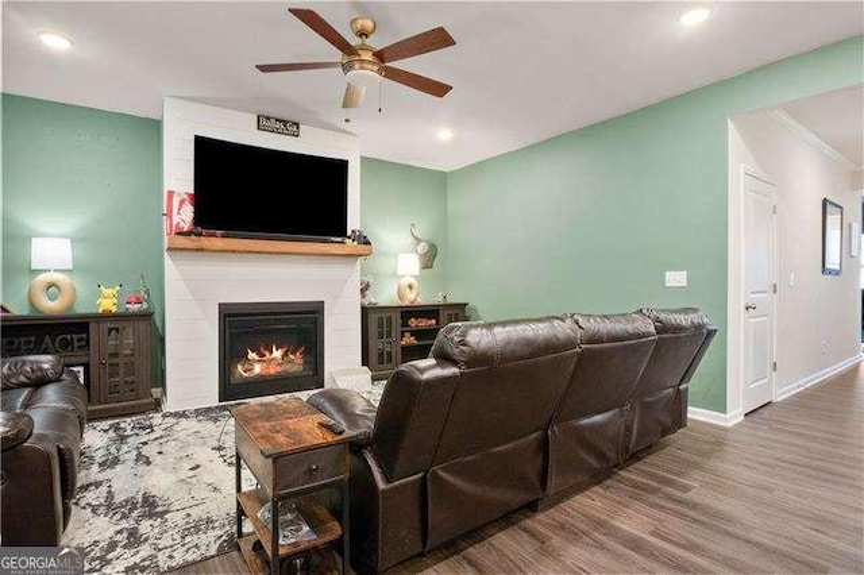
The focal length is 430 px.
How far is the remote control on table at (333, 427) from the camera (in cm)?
155.1
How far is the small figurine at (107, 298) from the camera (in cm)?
373.8
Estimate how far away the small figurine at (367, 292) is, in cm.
530.1
